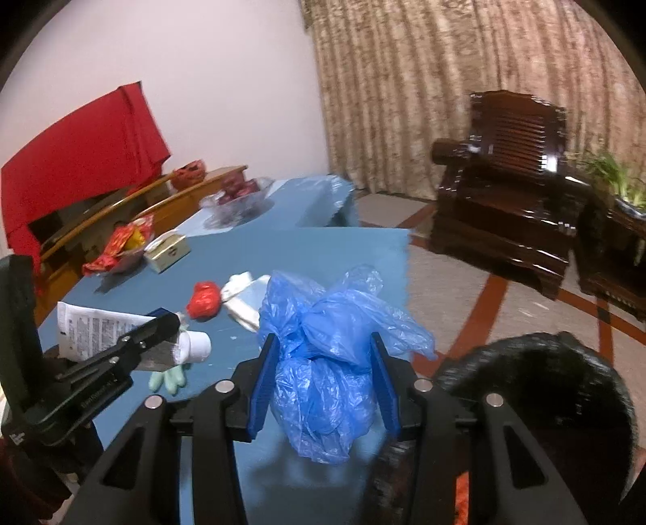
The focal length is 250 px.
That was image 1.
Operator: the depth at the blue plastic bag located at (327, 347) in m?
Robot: That's 0.107 m.
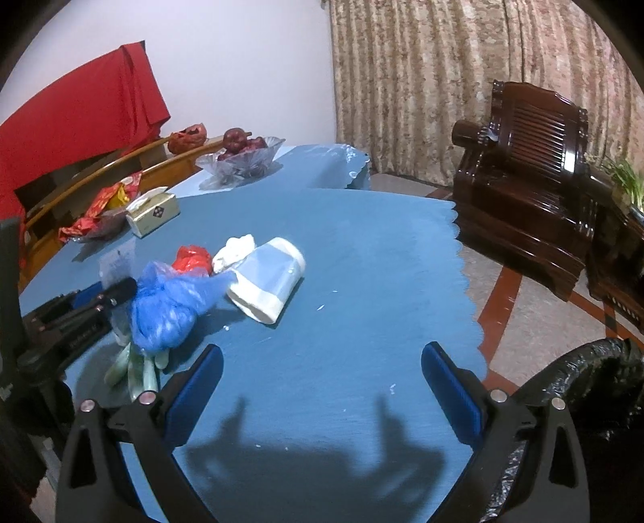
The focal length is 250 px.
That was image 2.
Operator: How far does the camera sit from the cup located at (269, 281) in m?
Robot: Depth: 0.235 m.
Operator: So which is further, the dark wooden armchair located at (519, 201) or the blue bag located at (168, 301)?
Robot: The dark wooden armchair lies farther out.
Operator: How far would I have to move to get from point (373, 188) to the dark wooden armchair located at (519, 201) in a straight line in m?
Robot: Approximately 1.190 m.
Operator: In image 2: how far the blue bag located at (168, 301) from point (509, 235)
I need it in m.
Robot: My estimate is 1.230 m.
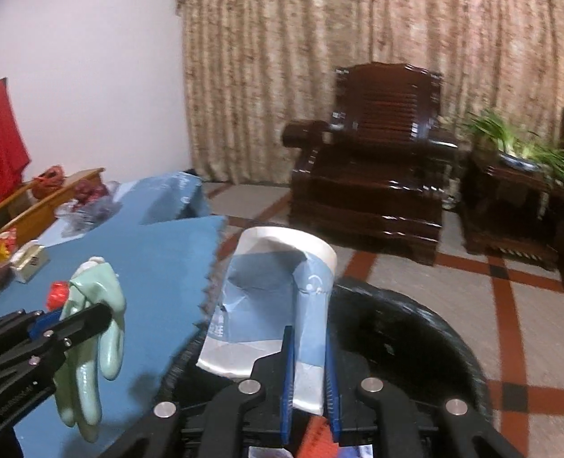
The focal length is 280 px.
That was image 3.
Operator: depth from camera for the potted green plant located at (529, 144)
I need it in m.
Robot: 0.964 m from the camera.
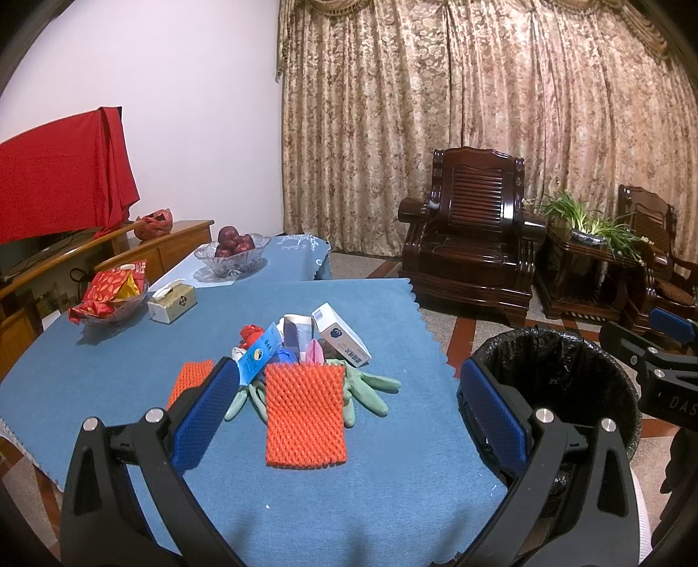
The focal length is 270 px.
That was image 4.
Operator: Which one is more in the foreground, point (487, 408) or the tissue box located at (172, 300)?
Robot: It's point (487, 408).
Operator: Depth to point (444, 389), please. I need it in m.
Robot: About 0.364 m.
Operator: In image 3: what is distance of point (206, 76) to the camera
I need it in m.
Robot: It's roughly 2.247 m from the lens.
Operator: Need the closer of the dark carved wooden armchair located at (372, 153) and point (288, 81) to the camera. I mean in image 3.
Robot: The dark carved wooden armchair located at (372, 153), by the look of it.
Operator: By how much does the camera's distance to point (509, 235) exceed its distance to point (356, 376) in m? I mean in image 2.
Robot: Looks like 0.707 m.
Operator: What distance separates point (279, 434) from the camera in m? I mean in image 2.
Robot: 0.146 m.
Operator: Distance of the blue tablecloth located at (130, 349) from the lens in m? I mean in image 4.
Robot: The camera is 0.444 m from the blue tablecloth located at (130, 349).
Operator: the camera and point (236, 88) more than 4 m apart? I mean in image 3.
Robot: no
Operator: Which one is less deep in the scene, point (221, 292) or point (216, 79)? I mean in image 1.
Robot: Point (221, 292) is closer.
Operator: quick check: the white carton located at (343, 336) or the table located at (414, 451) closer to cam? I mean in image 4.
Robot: Looks like the table.
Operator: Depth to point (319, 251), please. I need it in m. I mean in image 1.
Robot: 0.492 m from the camera.
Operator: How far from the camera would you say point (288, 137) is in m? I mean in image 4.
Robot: About 2.400 m.
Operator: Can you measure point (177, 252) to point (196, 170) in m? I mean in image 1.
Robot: Around 1.003 m.
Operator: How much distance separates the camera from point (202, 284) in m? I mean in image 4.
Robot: Around 0.754 m.
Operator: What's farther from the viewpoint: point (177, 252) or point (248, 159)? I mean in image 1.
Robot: My answer is point (248, 159).
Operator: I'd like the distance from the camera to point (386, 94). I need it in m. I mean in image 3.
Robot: It's roughly 1.532 m from the lens.
